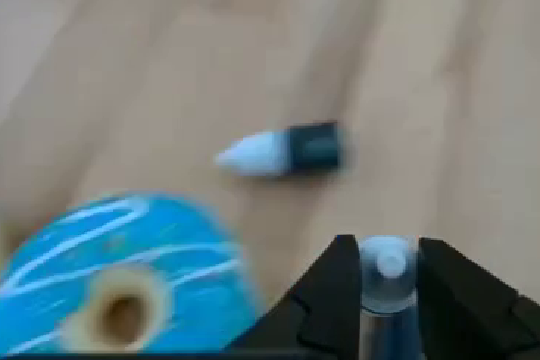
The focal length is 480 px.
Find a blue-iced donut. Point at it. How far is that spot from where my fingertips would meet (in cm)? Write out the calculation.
Where the fingertips would meet: pixel (385, 254), depth ≈ 10.9 cm
Blue-iced donut: pixel (122, 281), depth ≈ 15.1 cm
Ahead = object depth - fingertip depth = 15.1 - 10.9 = 4.2 cm
Right of the fingertips ≈ -8.0 cm
Down from the fingertips ≈ 1.6 cm
Distance = √(ahead² + right² + down²) = √(4.2² + (-8.0)² + 1.6²) = 9.2 cm
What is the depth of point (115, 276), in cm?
15.2
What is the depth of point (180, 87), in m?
0.212
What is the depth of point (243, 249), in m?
0.182
